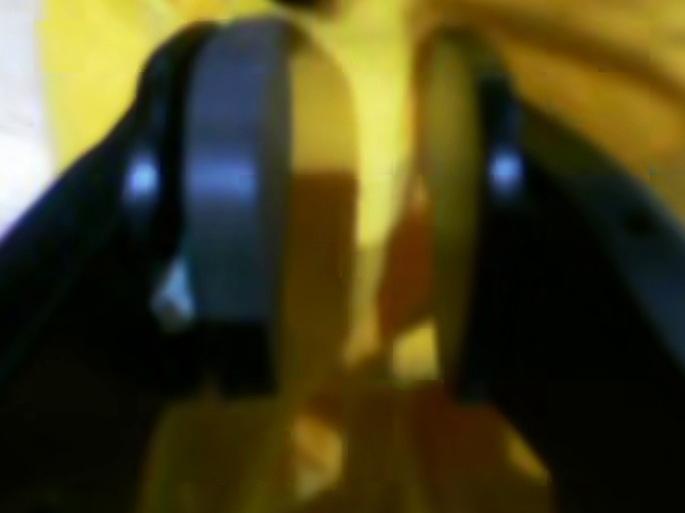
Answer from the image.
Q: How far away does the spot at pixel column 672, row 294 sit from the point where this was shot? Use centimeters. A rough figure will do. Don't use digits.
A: Seven centimetres.
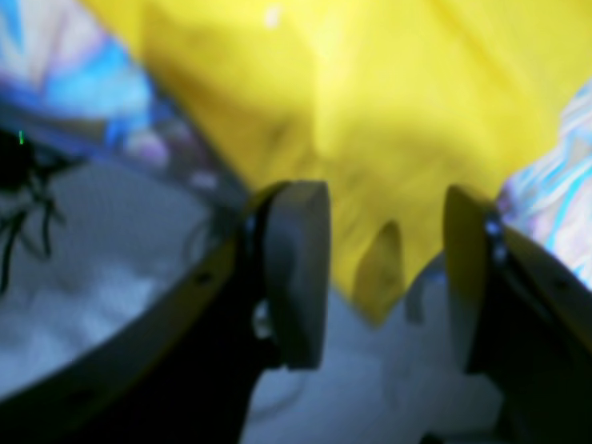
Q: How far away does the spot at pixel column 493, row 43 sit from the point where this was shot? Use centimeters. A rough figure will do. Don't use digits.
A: Fourteen centimetres.
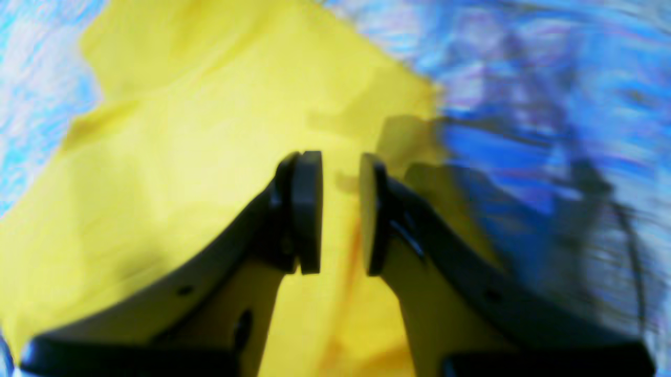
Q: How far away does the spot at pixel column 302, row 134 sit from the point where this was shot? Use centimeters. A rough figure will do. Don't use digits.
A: Twenty-two centimetres.
